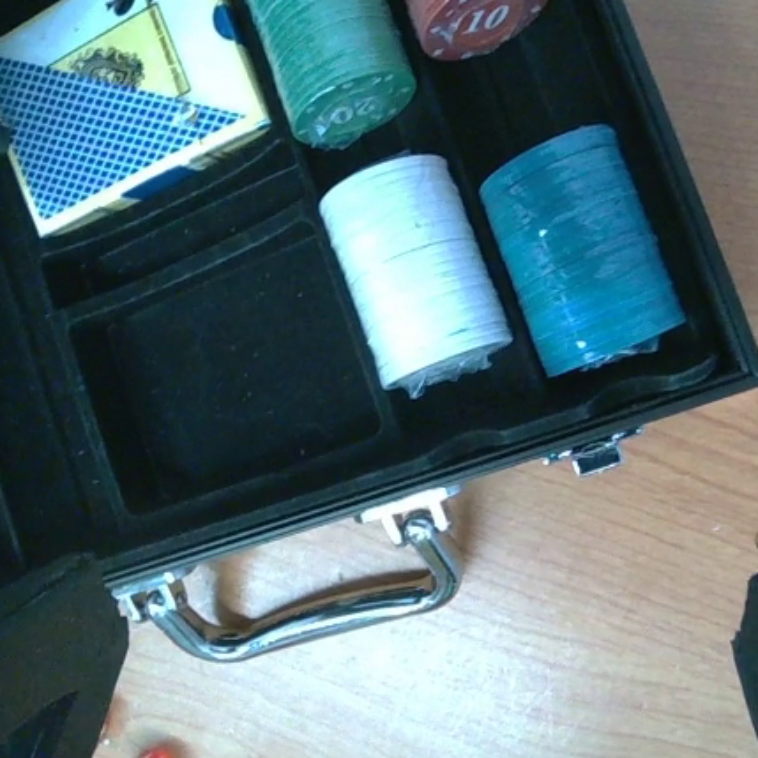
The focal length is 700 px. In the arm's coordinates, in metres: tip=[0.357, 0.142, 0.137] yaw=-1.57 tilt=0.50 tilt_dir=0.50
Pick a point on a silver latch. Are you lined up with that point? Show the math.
Silver latch: at (596, 456)
Going straight down, the gripper lands at: (514, 468)
Gap right in the image: about 0.021 m
Gap up in the image: about 0.003 m
Image right, in the arm's axes = (cos(yaw), sin(yaw)) = (cos(-1.57), sin(-1.57)) = (0.001, -1.000)
Image up, in the arm's axes = (-sin(yaw), cos(yaw)) = (1.000, 0.001)
Move = gap right * image right + gap up * image up = 0.021 * (0.001, -1.000) + 0.003 * (1.000, 0.001) = (0.003, -0.021) m
Goal = tip + move = (0.357, 0.142) + (0.003, -0.021) = (0.360, 0.121) m
Length of the move = sqrt(0.003^2 + (-0.021)^2) = 0.021 m
Lined up (within 0.02 m)? 0.021 >= 0.02, so no
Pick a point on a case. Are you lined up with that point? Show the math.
Case: at (144, 391)
Going straight down, the gripper lands at: (514, 468)
Gap right in the image: about -0.135 m
Gap up in the image: about 0.014 m
Image right, in the arm's axes = (cos(yaw), sin(yaw)) = (cos(-1.57), sin(-1.57)) = (0.001, -1.000)
Image up, in the arm's axes = (-sin(yaw), cos(yaw)) = (1.000, 0.001)
Move = gap right * image right + gap up * image up = -0.135 * (0.001, -1.000) + 0.014 * (1.000, 0.001) = (0.014, 0.135) m
Goal = tip + move = (0.357, 0.142) + (0.014, 0.135) = (0.371, 0.277) m
Length of the move = sqrt(0.014^2 + 0.135^2) = 0.136 m
Lined up (within 0.02 m)? 0.136 >= 0.02, so no
